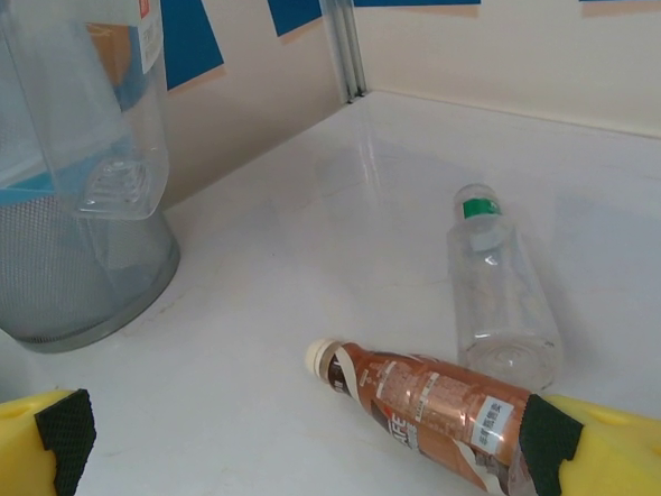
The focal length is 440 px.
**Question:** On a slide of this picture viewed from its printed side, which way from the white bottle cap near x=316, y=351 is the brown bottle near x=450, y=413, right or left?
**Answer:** Right

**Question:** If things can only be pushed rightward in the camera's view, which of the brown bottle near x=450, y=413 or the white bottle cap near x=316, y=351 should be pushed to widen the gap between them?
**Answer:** The brown bottle

